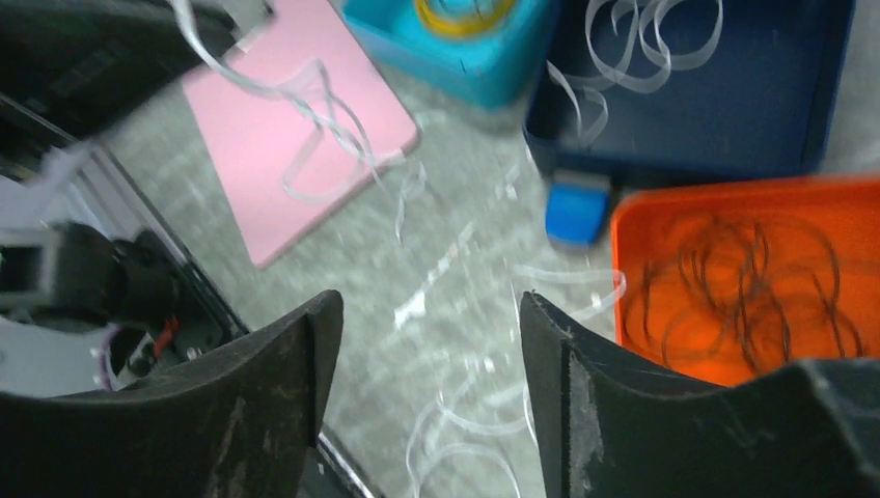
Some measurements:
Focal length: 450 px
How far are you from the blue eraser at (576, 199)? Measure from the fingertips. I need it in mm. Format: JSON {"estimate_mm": 220}
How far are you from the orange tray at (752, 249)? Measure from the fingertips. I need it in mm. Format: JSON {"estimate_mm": 261}
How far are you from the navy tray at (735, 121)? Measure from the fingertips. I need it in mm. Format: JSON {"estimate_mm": 302}
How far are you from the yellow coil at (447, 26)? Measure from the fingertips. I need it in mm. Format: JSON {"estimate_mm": 368}
